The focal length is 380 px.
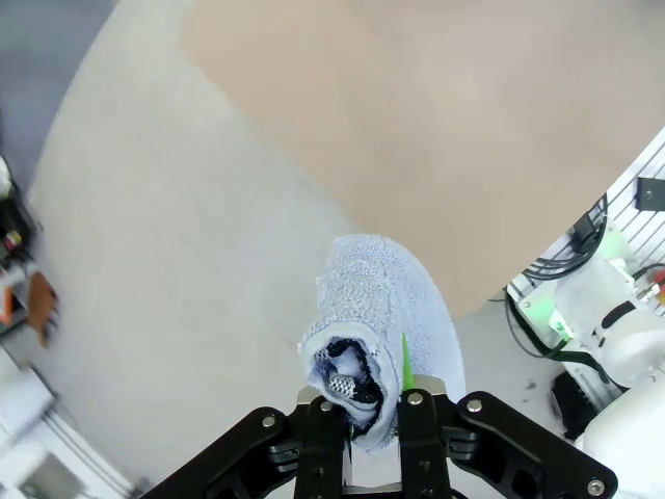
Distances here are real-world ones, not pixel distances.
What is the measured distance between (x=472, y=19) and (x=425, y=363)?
1.408 feet

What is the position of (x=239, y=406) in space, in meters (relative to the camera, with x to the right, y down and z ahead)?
(-0.486, 0.808, 1.850)

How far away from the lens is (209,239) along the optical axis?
1559 millimetres

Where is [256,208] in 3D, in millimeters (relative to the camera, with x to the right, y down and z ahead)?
(-297, -182, 1466)

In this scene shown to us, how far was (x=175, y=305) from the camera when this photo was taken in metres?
1.72

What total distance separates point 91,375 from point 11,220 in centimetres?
116.4

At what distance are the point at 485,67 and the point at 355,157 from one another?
20.5 centimetres

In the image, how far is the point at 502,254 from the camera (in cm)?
46.9

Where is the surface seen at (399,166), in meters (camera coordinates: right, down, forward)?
(0.086, -0.111, 0.464)

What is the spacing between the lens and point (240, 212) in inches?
58.55

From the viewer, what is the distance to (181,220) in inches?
61.41

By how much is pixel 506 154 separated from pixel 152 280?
1.70 meters

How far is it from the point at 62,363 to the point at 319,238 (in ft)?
7.37

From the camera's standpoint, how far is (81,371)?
7.085ft

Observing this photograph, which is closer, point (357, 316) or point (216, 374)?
point (357, 316)

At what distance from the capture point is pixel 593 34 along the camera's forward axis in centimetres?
34.7

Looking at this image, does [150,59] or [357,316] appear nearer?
[357,316]

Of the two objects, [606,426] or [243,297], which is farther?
[243,297]

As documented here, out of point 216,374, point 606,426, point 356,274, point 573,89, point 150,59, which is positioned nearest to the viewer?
point 356,274

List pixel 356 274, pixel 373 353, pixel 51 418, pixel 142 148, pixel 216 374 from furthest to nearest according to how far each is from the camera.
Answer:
pixel 51 418, pixel 216 374, pixel 142 148, pixel 356 274, pixel 373 353

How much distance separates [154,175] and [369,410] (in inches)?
65.56

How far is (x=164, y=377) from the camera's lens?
6.301 feet

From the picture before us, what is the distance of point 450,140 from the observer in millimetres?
440
